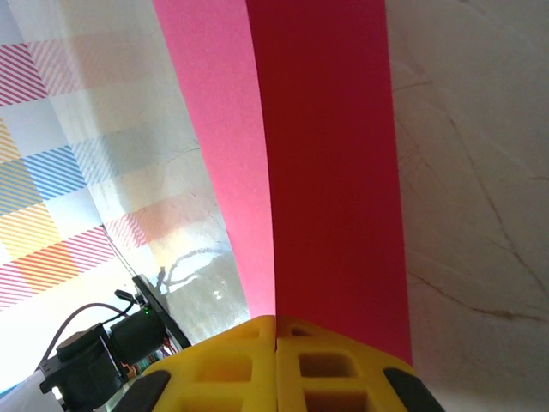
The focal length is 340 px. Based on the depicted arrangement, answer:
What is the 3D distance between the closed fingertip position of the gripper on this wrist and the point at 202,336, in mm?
256

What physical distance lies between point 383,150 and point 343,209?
16mm

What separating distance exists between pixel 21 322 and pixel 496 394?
0.826 metres

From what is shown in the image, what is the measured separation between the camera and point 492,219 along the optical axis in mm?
64

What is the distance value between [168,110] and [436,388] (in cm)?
15.8

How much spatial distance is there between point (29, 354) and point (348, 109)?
87.6cm

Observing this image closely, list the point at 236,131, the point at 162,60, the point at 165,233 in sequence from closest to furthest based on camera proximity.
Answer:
1. the point at 236,131
2. the point at 162,60
3. the point at 165,233

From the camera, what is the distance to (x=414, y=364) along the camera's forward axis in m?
0.097

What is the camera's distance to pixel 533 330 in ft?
0.216

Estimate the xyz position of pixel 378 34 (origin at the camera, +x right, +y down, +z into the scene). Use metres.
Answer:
(0.021, -0.034, 0.065)

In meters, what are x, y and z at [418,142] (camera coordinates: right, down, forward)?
(0.031, -0.014, 0.070)

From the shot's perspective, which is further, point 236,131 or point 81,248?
point 81,248

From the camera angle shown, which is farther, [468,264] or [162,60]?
[162,60]

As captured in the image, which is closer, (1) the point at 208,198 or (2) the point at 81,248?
(1) the point at 208,198

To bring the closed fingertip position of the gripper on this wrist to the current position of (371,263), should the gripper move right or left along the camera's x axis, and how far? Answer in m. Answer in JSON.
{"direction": "right", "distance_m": 0.023}

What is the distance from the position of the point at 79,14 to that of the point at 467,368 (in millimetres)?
285

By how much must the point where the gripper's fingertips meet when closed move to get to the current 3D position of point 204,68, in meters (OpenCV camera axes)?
(-0.025, -0.085, 0.028)

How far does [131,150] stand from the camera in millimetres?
258

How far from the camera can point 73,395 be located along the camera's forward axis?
38.5 cm

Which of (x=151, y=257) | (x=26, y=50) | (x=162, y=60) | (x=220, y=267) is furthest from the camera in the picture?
(x=26, y=50)

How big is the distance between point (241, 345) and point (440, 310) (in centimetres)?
4.9

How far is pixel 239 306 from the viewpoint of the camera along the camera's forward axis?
0.656 ft

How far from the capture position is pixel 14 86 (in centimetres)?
56.4

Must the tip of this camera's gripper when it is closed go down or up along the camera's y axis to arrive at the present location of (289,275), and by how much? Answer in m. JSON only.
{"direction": "up", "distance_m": 0.019}

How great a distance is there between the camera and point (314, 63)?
6.6 centimetres

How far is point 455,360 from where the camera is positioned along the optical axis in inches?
3.34

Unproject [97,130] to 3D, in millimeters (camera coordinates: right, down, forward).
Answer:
(-172, -76, 333)
